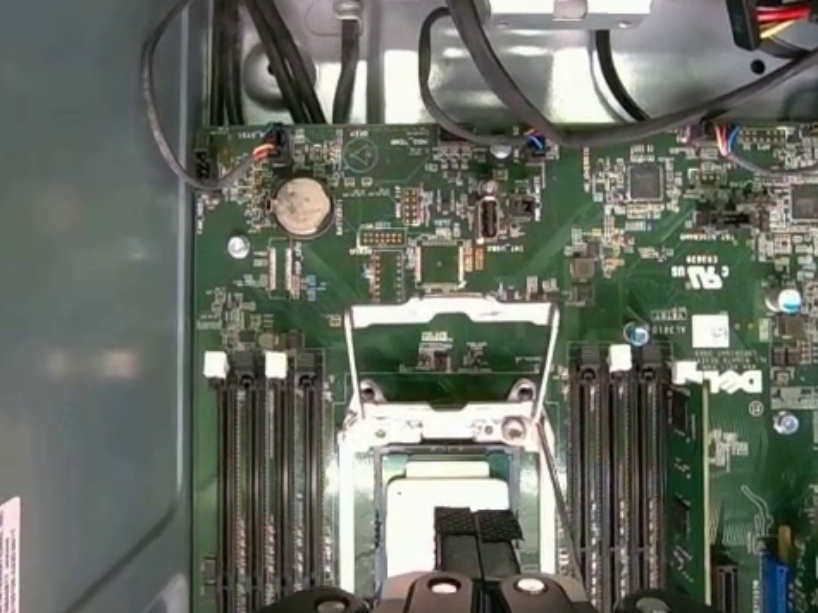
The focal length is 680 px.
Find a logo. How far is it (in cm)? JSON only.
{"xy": [727, 381], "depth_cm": 24.1}
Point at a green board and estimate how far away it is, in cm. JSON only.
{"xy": [653, 235], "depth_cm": 24.4}
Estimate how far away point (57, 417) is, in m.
0.158
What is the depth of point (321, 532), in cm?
23.9
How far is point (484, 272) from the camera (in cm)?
24.4
